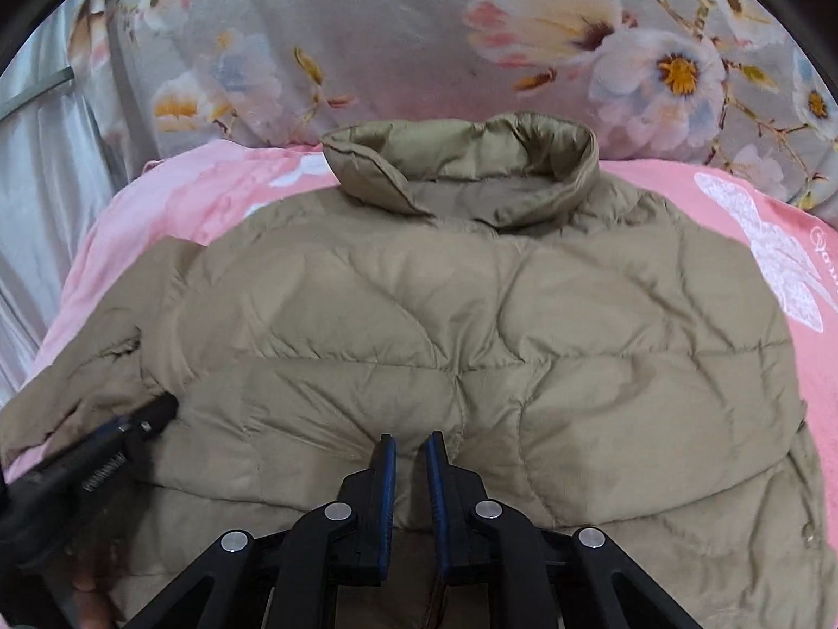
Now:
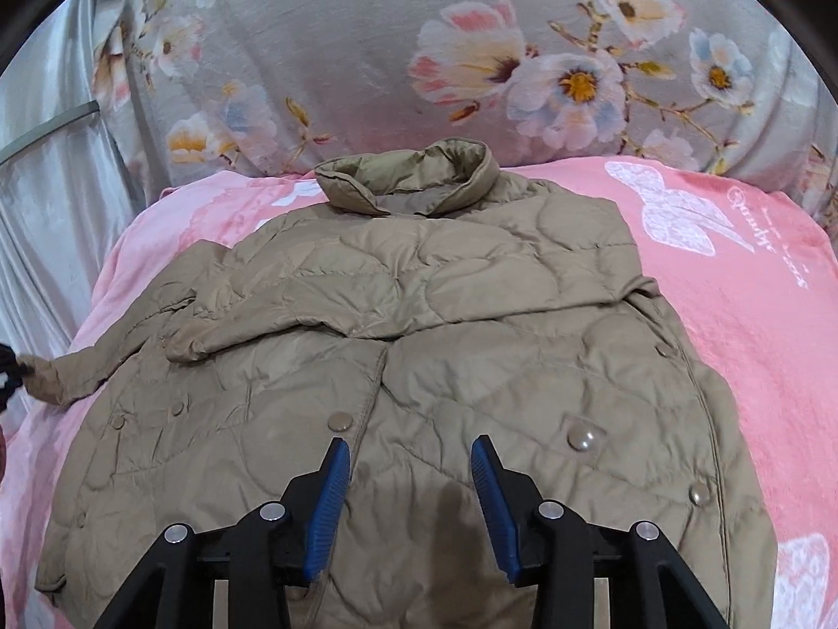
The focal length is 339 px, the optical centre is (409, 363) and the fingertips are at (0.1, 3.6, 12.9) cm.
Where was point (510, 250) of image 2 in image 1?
[658, 343]
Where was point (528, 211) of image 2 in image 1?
[661, 253]
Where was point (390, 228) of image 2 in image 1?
[446, 255]
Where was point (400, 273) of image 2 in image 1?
[466, 370]
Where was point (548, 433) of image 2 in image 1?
out of view
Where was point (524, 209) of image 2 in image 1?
[655, 248]
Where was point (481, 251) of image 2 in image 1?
[614, 340]
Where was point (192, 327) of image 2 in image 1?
[127, 395]
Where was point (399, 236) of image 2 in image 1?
[465, 277]
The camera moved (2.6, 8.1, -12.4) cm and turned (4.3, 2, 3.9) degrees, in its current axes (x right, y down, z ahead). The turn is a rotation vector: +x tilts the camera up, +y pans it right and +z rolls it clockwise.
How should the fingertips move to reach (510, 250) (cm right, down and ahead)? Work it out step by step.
Match in image 1: (658, 343)
Lens distortion: too large to triangulate
Depth ≈ 24.9 cm
Right of the camera ≈ 8.0 cm
Down from the camera ≈ -8.9 cm
From the fingertips = (right, down, depth) − fingertips = (8.0, -8.9, 24.9) − (0.1, 3.6, 12.9) = (7.9, -12.5, 12.0) cm
Between the fingers? no
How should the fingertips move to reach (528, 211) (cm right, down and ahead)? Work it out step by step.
Match in image 1: (661, 253)
Lens distortion: too large to triangulate
Depth ≈ 28.0 cm
Right of the camera ≈ 11.1 cm
Down from the camera ≈ -14.2 cm
From the fingertips = (right, down, depth) − fingertips = (11.1, -14.2, 28.0) − (0.1, 3.6, 12.9) = (11.0, -17.8, 15.1) cm
Between the fingers? no
